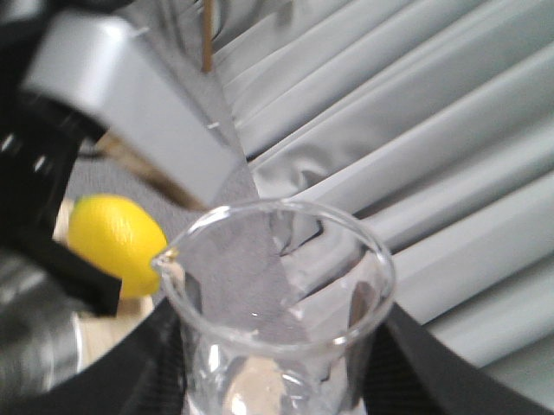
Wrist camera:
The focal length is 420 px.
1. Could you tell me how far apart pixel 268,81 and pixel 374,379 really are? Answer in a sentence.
Between pixel 268,81 and pixel 374,379, the distance is 81.8 centimetres.
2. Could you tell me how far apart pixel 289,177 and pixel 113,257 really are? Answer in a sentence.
Between pixel 289,177 and pixel 113,257, the distance is 50.0 centimetres.
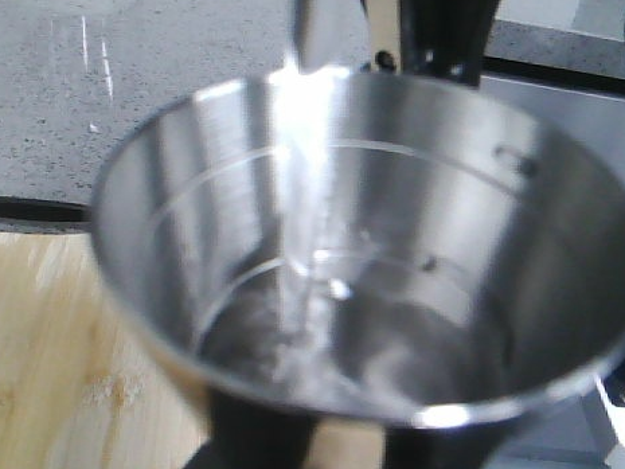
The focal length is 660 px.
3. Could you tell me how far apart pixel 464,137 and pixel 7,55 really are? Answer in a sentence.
Between pixel 464,137 and pixel 7,55, the distance is 40.0 centimetres.
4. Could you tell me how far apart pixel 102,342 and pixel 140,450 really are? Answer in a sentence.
Between pixel 102,342 and pixel 140,450, the distance is 4.9 centimetres.
